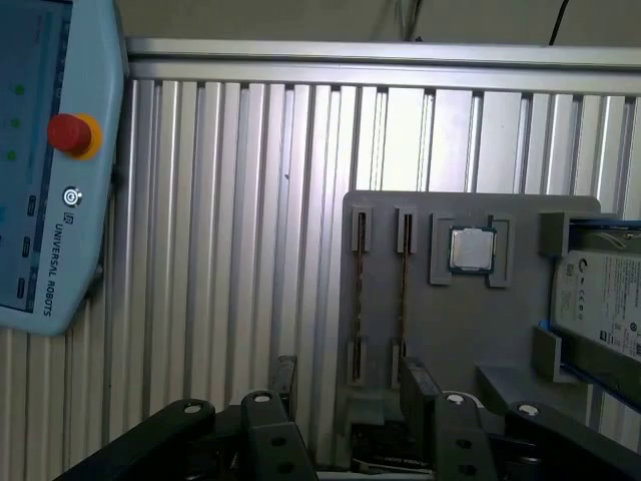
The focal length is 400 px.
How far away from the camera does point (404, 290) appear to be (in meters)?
0.326

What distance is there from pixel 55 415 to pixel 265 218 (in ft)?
0.924

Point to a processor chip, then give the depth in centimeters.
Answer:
[470, 248], 31.3 centimeters

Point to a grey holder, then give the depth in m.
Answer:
(470, 332), 0.328 m

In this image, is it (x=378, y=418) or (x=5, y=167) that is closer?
(x=378, y=418)

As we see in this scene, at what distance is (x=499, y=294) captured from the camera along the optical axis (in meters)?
0.324

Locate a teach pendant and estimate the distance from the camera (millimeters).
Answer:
[50,170], 328 millimeters

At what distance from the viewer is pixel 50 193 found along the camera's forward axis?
0.324 meters

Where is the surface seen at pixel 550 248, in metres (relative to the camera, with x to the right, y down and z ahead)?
(0.176, 0.003, 0.301)

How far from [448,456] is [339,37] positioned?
0.341m

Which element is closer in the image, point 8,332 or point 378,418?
point 378,418

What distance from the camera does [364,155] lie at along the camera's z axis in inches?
13.22

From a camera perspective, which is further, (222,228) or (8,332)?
(8,332)

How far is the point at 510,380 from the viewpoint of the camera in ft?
1.006

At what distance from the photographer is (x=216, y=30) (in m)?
0.354

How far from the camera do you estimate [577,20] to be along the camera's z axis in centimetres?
31.8

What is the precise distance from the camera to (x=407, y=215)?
12.33 inches

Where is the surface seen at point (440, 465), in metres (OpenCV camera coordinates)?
(0.024, 0.044, 0.078)

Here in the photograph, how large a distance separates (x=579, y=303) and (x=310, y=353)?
212mm

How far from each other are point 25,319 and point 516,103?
1.479 ft
